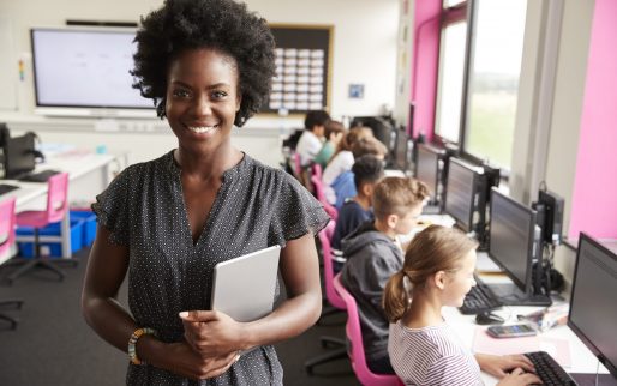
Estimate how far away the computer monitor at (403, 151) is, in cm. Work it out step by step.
Edge pixels: (404, 129), (402, 170)
Actual span ≈ 35.6 cm
Span in the image = √((404 - 402)² + (170 - 129)²) = 41 px
Focal length ≈ 590 px
Distance = focal length · actual span / span in the image = 590 · 35.6 / 41 = 512.3 cm
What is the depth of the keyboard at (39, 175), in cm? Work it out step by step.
Edge pixels: (19, 180), (60, 172)
Actual span ≈ 32.2 cm
Span in the image = √((60 - 19)² + (180 - 172)²) = 42 px
Distance = focal length · actual span / span in the image = 590 · 32.2 / 42 = 452.3 cm
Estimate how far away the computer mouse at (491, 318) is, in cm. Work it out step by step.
Edge pixels: (475, 321), (503, 318)
Actual span ≈ 10.5 cm
Span in the image = √((503 - 475)² + (321 - 318)²) = 28 px
Distance = focal length · actual span / span in the image = 590 · 10.5 / 28 = 221.2 cm
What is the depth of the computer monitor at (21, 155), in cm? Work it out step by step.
Edge pixels: (18, 136), (18, 176)
Actual span ≈ 30.5 cm
Span in the image = 176 - 136 = 40 px
Distance = focal length · actual span / span in the image = 590 · 30.5 / 40 = 449.9 cm
